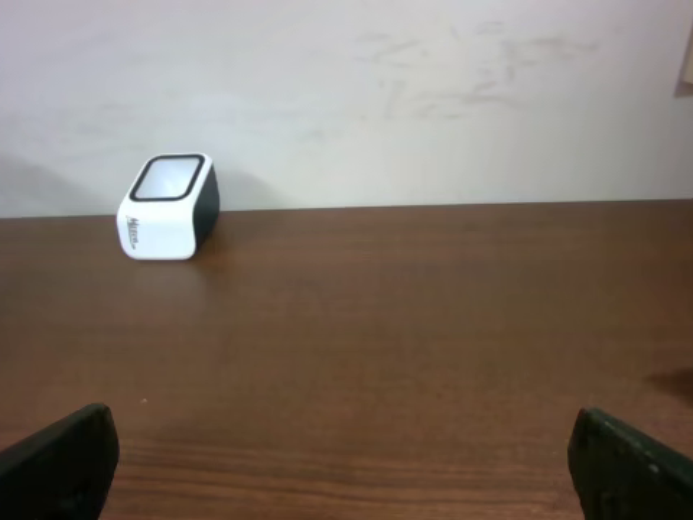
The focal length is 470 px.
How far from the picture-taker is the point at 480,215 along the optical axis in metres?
0.589

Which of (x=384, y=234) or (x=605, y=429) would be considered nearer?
(x=605, y=429)

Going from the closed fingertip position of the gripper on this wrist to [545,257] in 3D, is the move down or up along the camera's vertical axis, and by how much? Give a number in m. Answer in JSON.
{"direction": "up", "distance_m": 0.037}

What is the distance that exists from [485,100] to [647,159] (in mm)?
218

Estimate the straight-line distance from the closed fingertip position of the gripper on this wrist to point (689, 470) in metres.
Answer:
0.058

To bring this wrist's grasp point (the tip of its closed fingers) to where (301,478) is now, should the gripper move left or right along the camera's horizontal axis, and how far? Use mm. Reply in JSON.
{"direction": "left", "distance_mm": 26}

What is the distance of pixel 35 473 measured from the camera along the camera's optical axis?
0.231ft

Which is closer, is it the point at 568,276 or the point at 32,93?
the point at 568,276

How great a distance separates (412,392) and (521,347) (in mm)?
100

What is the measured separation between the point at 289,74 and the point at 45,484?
1.818 feet

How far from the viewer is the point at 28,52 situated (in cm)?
56.8

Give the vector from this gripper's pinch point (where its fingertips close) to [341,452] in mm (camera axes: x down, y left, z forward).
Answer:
(87, 2, 199)

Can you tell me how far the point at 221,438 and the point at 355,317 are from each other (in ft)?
0.514

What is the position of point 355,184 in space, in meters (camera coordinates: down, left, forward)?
(-0.101, -0.013, 0.623)

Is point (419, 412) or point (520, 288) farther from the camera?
point (520, 288)

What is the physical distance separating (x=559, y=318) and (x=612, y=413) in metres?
0.104

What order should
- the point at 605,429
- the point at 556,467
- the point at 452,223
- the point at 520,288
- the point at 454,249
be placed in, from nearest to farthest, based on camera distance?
the point at 605,429 < the point at 556,467 < the point at 520,288 < the point at 454,249 < the point at 452,223

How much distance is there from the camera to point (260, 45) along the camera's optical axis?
1.798ft

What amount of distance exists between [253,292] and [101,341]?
141mm

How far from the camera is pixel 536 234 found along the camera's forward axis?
537 millimetres

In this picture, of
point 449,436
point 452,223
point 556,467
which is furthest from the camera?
point 452,223

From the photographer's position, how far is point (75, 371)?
0.374 meters

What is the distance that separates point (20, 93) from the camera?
1.943 ft

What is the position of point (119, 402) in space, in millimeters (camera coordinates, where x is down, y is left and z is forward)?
(105, 168, 342)

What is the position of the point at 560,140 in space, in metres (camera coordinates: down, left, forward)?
(-0.147, -0.265, 0.578)

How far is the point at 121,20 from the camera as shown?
544 mm

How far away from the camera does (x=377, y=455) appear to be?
11.44 inches
